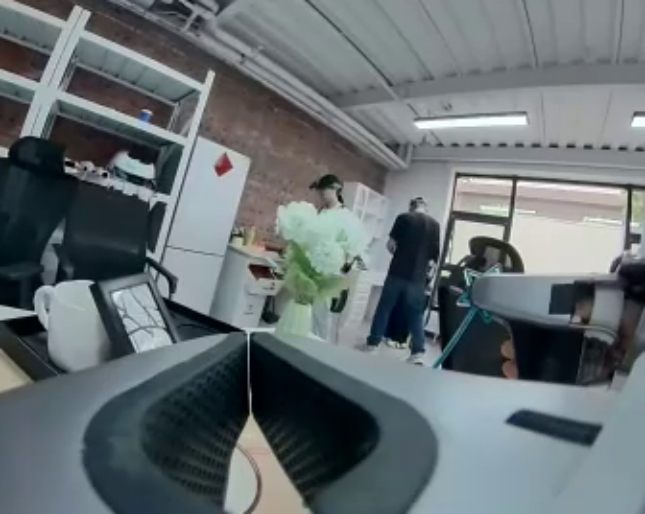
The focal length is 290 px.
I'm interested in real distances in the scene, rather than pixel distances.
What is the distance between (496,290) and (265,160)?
3.060 meters

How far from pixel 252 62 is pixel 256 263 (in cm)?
189.6

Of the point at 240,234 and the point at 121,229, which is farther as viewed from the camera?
the point at 240,234

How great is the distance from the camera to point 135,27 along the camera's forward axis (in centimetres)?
155.4

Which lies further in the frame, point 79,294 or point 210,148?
point 210,148

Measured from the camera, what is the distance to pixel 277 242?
341.8 centimetres

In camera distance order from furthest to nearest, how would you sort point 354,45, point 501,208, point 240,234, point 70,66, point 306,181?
point 501,208, point 306,181, point 240,234, point 354,45, point 70,66

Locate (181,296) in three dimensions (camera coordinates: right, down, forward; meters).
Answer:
(-1.014, 0.324, 1.985)

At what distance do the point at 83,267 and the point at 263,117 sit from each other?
2.401 meters

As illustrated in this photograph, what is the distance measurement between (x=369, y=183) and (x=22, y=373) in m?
4.758

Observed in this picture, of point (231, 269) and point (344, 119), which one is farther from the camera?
point (344, 119)

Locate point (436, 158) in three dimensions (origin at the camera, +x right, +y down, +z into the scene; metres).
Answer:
(1.796, -1.435, 4.303)

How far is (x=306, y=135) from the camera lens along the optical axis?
3.362m

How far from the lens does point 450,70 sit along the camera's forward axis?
7.946ft

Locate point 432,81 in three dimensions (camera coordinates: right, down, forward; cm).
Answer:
(121.2, -170.5, 263.3)

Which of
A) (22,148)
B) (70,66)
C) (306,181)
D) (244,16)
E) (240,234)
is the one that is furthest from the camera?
(306,181)

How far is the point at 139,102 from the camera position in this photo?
1785mm

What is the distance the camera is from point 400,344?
11.374 ft

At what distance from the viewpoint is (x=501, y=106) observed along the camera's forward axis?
2.854m

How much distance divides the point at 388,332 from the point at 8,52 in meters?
4.482

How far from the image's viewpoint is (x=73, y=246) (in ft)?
3.402

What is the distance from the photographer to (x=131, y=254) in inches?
52.26

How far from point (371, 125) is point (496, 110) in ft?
5.769
